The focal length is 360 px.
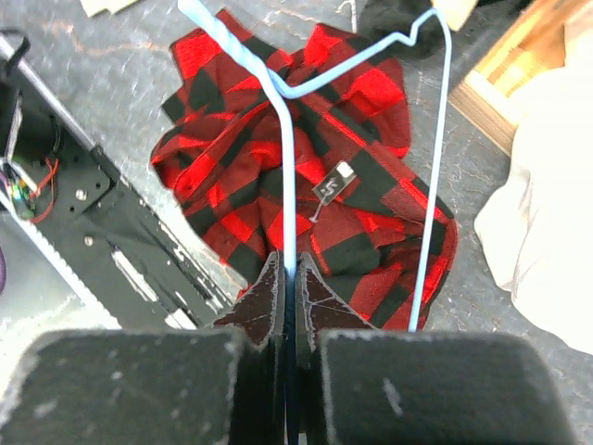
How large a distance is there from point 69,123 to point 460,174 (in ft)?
1.489

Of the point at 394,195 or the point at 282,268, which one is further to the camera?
the point at 394,195

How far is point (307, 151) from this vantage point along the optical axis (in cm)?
27.7

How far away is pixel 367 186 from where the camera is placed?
0.274 m

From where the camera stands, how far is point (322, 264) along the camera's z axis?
0.270m

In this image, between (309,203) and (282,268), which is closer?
(282,268)

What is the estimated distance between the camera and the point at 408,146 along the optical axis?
0.303 metres

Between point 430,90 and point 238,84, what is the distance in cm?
21.5

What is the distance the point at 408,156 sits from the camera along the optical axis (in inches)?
15.97

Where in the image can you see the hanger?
(289, 167)

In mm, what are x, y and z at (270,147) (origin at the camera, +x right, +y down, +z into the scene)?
(-22, -63, 299)

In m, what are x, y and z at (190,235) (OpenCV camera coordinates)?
(-0.121, 0.014, 0.411)

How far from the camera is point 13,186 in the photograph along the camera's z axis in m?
0.414

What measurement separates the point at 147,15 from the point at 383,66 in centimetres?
29.3

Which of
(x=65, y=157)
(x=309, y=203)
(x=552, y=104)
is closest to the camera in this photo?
(x=309, y=203)

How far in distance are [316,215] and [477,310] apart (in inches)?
9.78

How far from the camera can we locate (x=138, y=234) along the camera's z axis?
41.2 cm

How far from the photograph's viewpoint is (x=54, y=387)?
0.103ft
